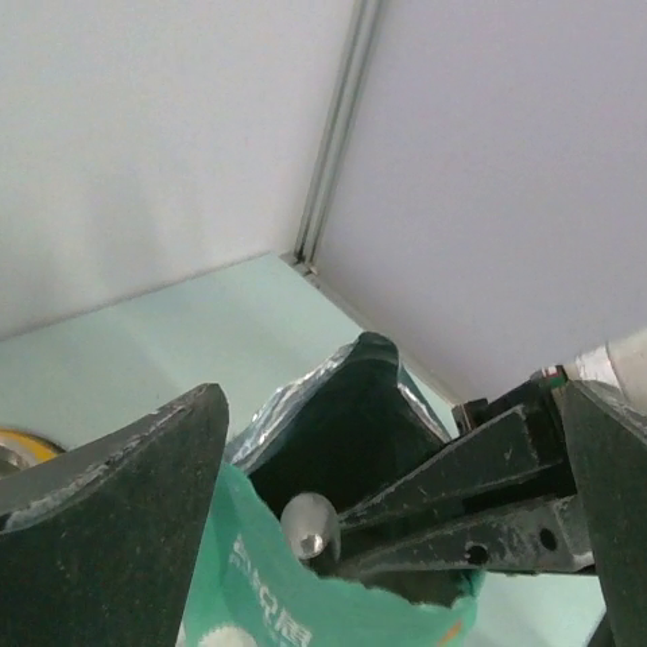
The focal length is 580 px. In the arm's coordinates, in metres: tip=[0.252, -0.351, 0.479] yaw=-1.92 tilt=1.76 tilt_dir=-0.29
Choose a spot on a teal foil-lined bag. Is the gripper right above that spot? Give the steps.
Teal foil-lined bag: pixel (347, 427)
Spot straight below the gripper: below the picture
Offset right in the picture ≈ 0.009 m
Offset up in the picture ≈ 0.083 m
Picture right, in the arm's axes = (cos(yaw), sin(yaw)) = (cos(-1.92), sin(-1.92)) = (-0.342, -0.940)
Picture up, in the arm's axes = (-sin(yaw), cos(yaw)) = (0.940, -0.342)
Move = offset right × picture right + offset up × picture up = 0.009 × (-0.342, -0.940) + 0.083 × (0.940, -0.342) = (0.075, -0.037) m
New position = tip + move = (0.252, -0.351) + (0.075, -0.037) = (0.327, -0.388) m
Distance to move = √(0.075² + (-0.037)²) = 0.084 m
Lined up (within 0.02 m)? 0.084 ≥ 0.02, so no
